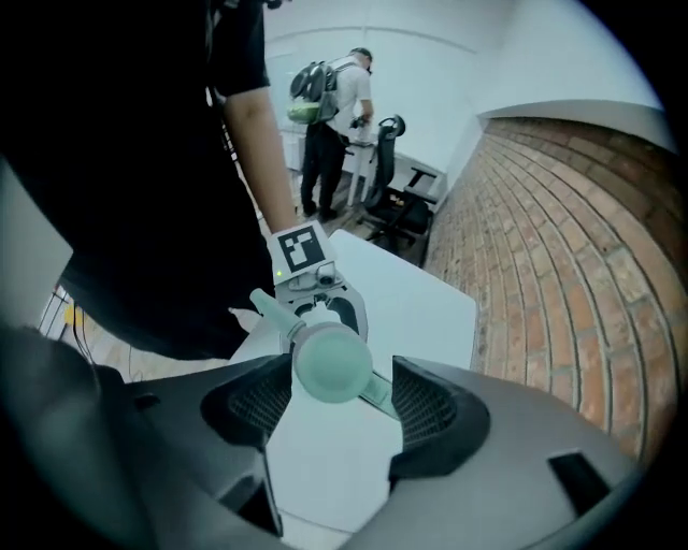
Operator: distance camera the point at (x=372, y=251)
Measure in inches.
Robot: 22.0
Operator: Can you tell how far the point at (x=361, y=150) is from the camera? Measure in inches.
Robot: 53.6
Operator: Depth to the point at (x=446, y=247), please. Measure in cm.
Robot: 104.9
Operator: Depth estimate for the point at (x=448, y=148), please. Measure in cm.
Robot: 132.5
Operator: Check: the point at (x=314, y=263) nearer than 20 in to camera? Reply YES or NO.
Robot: YES
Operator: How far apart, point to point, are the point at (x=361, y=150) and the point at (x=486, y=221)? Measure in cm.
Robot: 133.9
